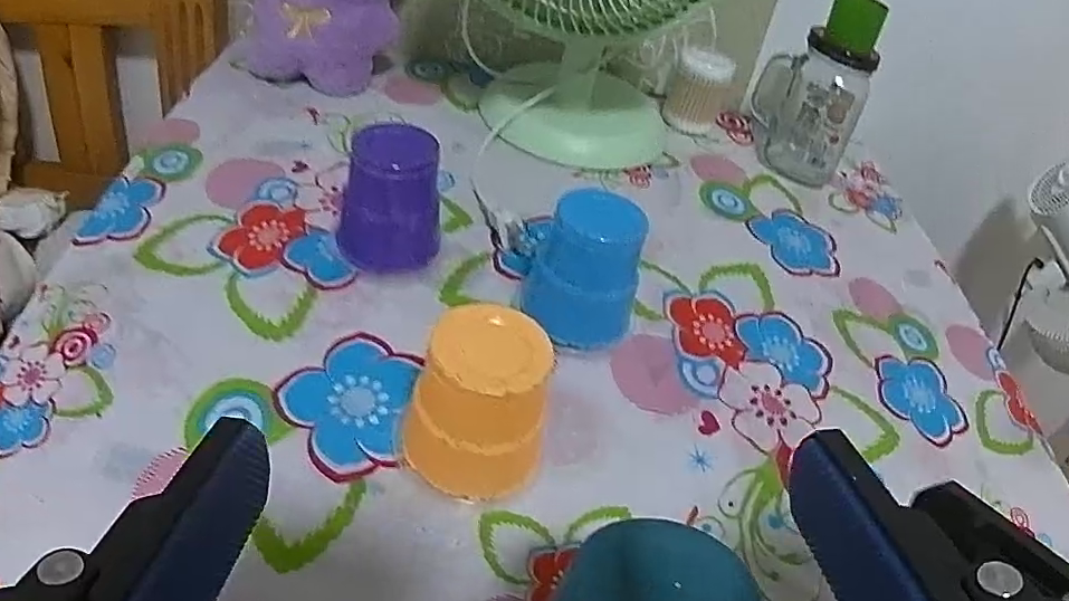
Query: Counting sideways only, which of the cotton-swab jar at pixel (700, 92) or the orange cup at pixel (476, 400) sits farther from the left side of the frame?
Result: the cotton-swab jar
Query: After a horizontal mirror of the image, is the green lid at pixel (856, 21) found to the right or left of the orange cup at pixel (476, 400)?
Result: left
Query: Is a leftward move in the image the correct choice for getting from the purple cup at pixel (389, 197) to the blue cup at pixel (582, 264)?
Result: no
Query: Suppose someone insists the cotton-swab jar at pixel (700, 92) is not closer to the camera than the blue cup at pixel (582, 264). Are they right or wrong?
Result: right
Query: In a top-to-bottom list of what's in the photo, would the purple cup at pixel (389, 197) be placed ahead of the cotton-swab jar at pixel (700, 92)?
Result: no
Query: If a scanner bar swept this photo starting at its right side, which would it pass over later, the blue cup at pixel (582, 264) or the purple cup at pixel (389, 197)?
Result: the purple cup
